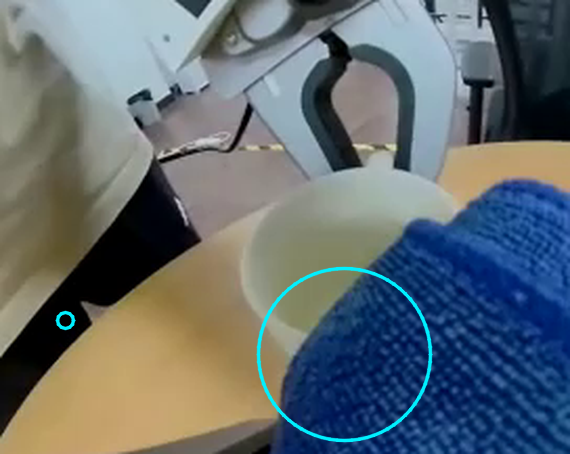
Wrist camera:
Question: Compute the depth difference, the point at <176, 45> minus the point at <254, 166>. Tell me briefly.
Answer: Estimated -169.8cm.

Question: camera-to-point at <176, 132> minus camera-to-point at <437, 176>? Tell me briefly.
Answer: Approximately 236.9cm.

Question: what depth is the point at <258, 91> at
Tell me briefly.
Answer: That's 15.7cm.

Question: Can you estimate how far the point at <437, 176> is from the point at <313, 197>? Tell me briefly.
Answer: About 6.2cm apart.

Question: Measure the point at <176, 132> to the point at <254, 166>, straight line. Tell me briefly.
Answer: Approximately 106.8cm.

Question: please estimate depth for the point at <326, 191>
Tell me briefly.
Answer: About 15.1cm from the camera.

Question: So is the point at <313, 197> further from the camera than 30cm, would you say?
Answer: no

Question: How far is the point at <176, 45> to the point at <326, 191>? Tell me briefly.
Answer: Just about 9.2cm.

